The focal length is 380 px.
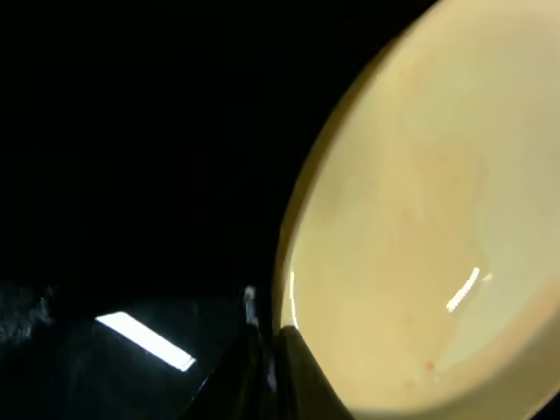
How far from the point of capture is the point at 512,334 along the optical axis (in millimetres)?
170

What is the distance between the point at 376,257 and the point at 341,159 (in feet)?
0.122

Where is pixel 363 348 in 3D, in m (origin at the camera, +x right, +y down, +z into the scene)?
(0.029, 0.049, 0.134)

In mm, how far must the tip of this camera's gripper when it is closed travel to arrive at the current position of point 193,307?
23

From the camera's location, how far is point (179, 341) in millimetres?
107

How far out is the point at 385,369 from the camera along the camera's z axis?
0.463 feet

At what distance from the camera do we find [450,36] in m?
0.116

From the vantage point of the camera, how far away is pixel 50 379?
0.095 metres

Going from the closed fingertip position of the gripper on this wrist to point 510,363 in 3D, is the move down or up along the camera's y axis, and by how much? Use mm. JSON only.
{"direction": "down", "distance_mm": 35}

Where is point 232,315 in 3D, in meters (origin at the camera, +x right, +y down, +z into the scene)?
(-0.014, 0.032, 0.113)

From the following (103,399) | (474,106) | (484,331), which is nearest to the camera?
(103,399)

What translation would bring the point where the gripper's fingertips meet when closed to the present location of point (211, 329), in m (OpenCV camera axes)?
(-0.016, 0.001, 0.016)

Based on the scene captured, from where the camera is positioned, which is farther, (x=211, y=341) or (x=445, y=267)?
(x=445, y=267)

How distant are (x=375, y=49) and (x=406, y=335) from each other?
10.2 cm

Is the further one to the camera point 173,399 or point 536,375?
point 536,375

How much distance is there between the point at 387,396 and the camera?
0.142 m

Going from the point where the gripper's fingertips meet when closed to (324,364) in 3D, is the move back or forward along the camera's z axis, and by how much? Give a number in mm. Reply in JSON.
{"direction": "forward", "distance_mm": 27}

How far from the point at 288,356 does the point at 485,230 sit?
0.363 feet

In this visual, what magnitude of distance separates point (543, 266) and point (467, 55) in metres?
0.105

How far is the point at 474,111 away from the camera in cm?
12.8

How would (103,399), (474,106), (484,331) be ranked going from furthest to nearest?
(484,331) > (474,106) > (103,399)

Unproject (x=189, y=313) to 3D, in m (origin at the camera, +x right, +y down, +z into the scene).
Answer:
(-0.025, 0.029, 0.105)

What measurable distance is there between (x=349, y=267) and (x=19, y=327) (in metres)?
0.093

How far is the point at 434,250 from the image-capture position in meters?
0.139

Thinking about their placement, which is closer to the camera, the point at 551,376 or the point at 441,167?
the point at 441,167

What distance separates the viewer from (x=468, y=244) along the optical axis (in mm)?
147
